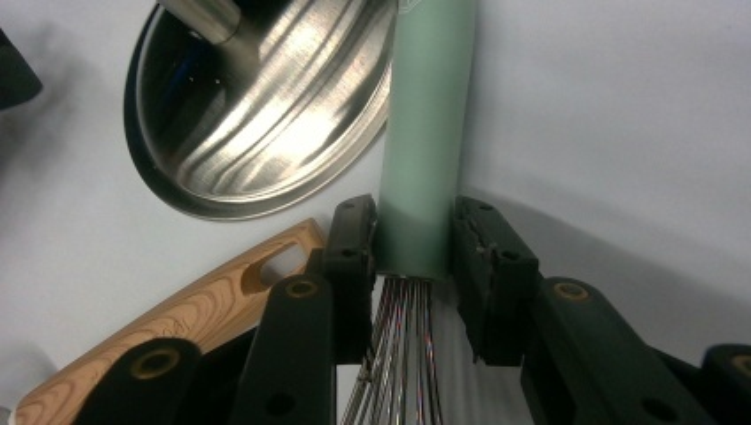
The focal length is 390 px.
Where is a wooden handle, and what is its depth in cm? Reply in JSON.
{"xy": [215, 309], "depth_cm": 12.1}
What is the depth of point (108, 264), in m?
0.169
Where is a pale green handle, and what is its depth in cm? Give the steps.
Pixel: (434, 38)
Endpoints: (387, 133), (459, 140)
Span in the image = sqrt((459 - 387)^2 + (140 - 133)^2) = 72 px
Real span: about 1.8 cm
Depth = focal length * real span / span in the image = 390 * 1.8 / 72 = 9.8 cm
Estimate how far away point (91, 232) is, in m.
0.178
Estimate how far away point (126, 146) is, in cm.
18.1
